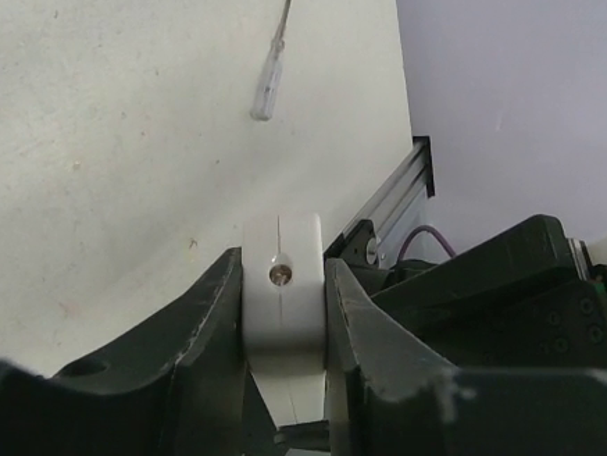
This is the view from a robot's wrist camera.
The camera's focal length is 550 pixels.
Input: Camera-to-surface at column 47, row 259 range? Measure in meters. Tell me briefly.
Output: Maybe 0.283 metres.
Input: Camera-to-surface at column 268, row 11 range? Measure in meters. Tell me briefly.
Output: Maybe 0.426 metres.
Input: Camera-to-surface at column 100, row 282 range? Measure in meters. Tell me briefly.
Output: Maybe 0.313 metres.
